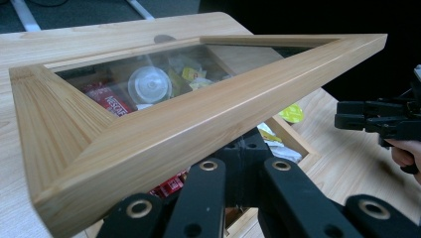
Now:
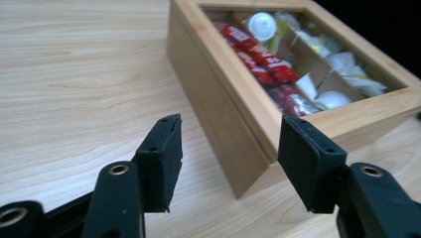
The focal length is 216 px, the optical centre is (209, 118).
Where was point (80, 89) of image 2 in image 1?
out of view
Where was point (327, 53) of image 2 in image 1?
hidden
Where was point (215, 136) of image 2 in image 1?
out of view
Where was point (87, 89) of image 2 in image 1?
out of view
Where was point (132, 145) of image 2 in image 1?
out of view
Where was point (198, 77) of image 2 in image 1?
hidden
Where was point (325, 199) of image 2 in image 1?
on the gripper
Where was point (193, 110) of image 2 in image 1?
hidden
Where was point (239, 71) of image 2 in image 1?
hidden
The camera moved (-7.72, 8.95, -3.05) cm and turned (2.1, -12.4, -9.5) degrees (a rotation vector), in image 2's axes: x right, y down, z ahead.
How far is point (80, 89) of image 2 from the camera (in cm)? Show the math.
In image 1: out of view, so can't triangulate
Estimated depth ≈ 24.6 cm
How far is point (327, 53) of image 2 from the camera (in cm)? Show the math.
In image 1: hidden, so can't triangulate
Estimated depth ≈ 30.0 cm
